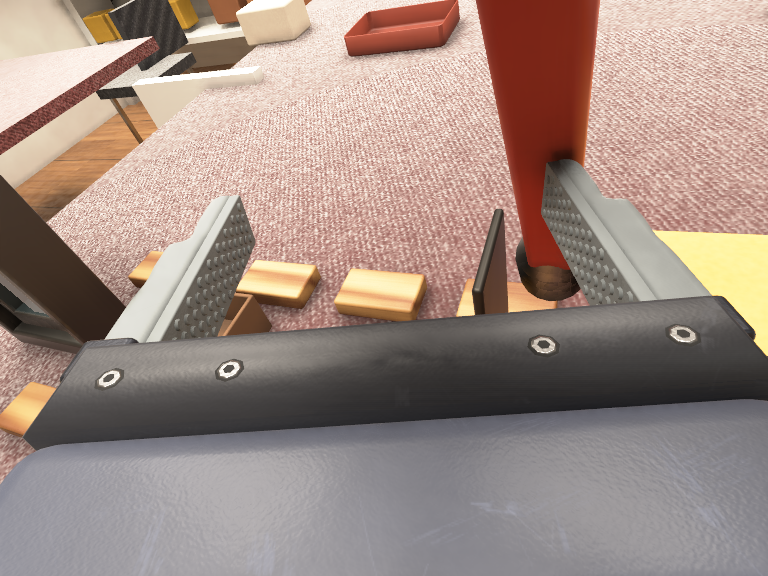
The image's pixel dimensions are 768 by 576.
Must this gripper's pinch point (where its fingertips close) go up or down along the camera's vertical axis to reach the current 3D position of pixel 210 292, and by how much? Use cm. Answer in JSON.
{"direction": "down", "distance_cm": 3.1}

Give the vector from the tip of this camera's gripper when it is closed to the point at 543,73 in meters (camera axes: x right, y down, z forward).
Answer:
(0.037, -0.025, -0.046)

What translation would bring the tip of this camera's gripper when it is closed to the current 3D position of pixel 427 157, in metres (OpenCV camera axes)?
(0.070, -0.190, 0.608)

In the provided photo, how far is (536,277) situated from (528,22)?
0.190m

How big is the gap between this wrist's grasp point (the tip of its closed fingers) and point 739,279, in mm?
254

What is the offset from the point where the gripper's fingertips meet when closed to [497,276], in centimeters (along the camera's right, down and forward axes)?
(7.5, 2.2, 15.4)

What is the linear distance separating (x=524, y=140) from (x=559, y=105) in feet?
0.065

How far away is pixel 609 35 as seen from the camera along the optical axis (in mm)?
933

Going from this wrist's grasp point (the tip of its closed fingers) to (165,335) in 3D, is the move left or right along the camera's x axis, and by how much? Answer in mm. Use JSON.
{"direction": "left", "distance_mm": 53}

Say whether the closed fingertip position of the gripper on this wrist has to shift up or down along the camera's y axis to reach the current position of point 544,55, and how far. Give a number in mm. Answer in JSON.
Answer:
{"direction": "up", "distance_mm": 26}

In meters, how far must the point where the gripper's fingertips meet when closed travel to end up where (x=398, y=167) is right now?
0.631

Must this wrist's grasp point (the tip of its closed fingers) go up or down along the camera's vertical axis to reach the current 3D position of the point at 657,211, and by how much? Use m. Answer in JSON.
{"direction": "up", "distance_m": 0.065}

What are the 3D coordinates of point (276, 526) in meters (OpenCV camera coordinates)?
(-0.013, 0.028, 0.053)

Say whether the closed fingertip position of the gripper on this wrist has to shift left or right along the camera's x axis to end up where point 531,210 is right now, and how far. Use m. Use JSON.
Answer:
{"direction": "right", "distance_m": 0.060}

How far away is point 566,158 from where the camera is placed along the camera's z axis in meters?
0.151

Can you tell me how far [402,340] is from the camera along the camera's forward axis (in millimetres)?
75

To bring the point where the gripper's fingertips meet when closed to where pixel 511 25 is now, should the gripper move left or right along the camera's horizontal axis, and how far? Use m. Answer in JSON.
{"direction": "right", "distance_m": 0.026}

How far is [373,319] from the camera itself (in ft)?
1.795

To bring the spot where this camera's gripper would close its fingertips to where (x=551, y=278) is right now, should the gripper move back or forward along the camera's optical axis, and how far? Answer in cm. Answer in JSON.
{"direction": "forward", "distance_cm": 10.8}
